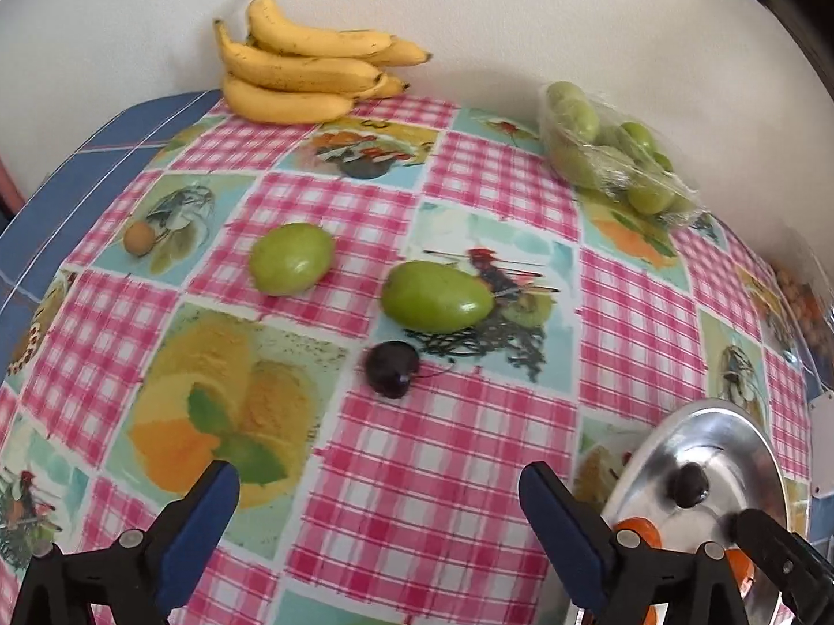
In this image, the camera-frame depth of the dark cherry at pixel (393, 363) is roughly 16 cm.
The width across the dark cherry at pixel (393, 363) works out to 2 cm.
